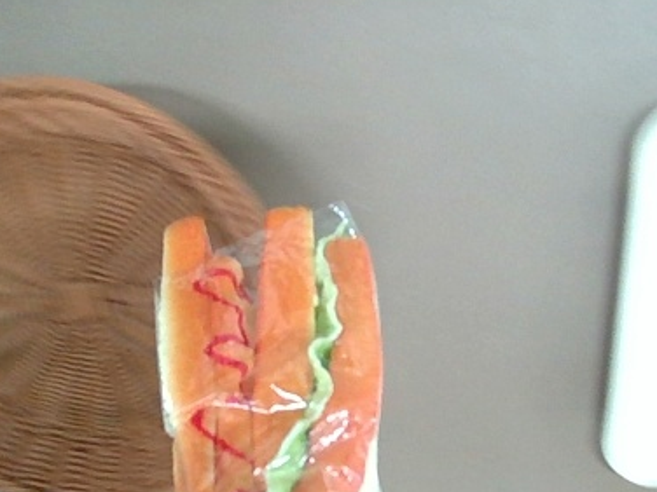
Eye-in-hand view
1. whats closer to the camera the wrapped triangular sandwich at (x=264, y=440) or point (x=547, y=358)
wrapped triangular sandwich at (x=264, y=440)
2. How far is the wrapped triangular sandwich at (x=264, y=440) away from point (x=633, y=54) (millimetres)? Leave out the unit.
368
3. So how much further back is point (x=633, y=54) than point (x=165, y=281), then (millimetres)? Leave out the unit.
242
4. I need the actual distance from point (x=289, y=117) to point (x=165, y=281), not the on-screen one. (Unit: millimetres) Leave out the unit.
280
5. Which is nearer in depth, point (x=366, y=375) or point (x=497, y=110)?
point (x=366, y=375)
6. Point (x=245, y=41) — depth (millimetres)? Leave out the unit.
422
